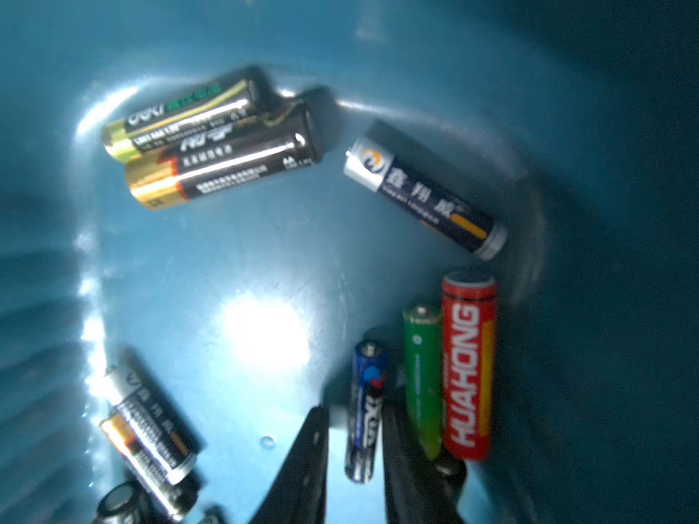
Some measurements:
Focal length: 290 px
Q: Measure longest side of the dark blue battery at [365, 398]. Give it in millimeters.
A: It's about 44 mm long.
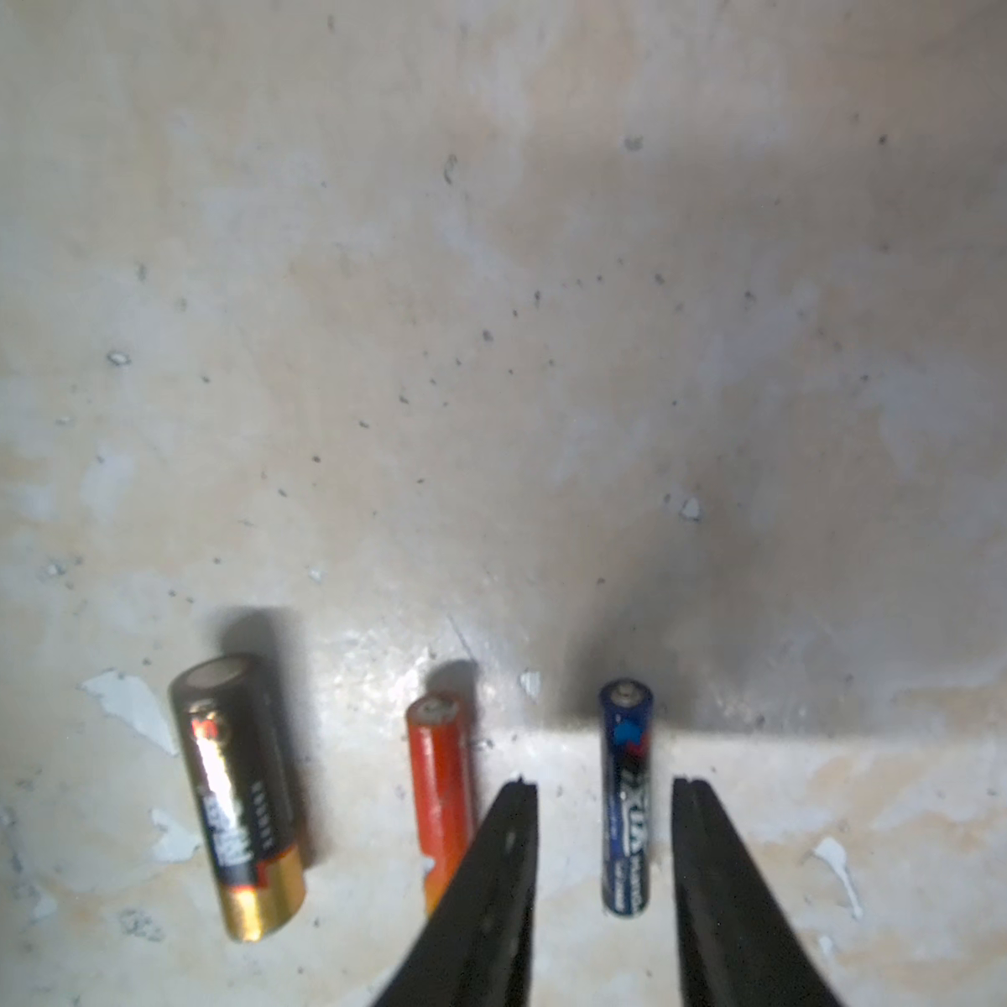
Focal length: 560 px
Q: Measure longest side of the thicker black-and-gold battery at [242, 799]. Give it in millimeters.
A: It's about 49 mm long.
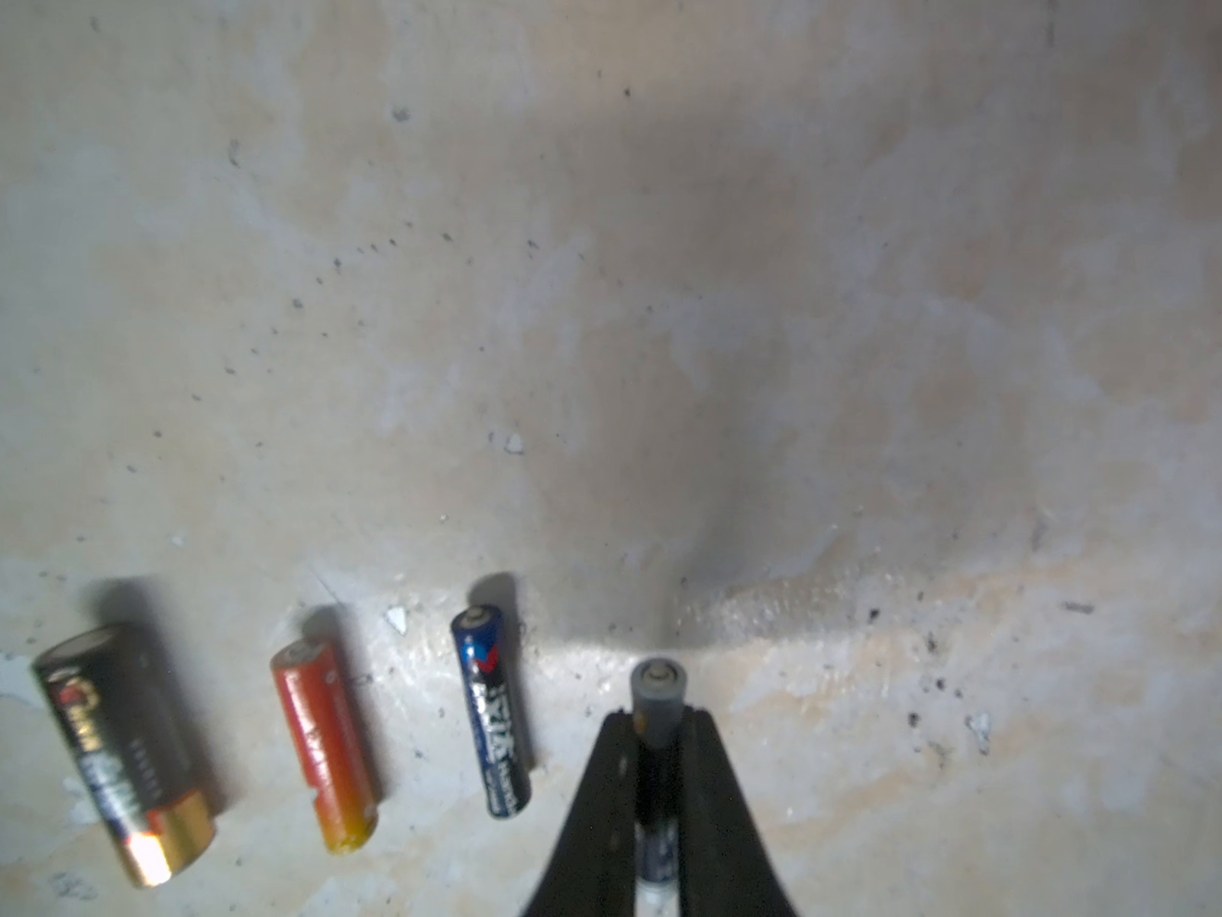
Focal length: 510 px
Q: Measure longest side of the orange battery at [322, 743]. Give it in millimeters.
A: It's about 44 mm long.
